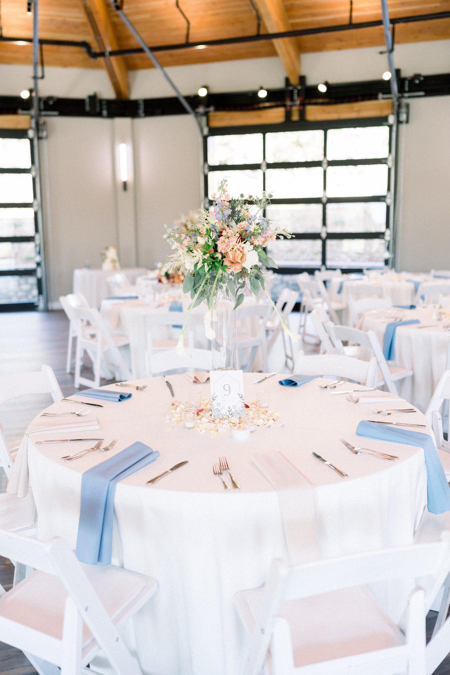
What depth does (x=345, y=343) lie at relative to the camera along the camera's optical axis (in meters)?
6.94

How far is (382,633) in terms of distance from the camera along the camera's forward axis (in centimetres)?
158

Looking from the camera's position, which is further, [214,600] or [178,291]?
[178,291]

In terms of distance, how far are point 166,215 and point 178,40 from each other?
3.14 metres

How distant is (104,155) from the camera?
1133 cm

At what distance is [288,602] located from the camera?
1.74 metres

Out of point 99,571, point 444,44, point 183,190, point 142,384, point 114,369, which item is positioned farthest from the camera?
point 183,190

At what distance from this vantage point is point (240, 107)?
34.2 ft

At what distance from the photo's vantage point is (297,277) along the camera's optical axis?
26.7ft

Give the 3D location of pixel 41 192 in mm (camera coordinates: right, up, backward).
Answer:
(-3568, 2820, -11094)

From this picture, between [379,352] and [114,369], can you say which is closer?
[379,352]

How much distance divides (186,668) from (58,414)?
3.54 ft

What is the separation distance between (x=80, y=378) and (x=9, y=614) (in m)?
4.25

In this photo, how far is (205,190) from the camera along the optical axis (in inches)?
436

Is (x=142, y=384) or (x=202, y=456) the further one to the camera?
(x=142, y=384)

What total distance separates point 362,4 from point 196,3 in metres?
2.65

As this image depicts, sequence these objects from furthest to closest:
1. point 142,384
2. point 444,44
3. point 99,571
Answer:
point 444,44 → point 142,384 → point 99,571

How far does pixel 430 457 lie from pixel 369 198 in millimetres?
8923

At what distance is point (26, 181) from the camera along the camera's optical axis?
1107 centimetres

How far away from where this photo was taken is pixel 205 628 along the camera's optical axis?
5.77 ft

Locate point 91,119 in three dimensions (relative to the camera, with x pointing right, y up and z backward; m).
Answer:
(-2.61, 4.26, -11.13)

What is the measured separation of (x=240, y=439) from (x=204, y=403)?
397 millimetres

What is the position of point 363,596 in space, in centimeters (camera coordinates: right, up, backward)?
(43, -80, -175)
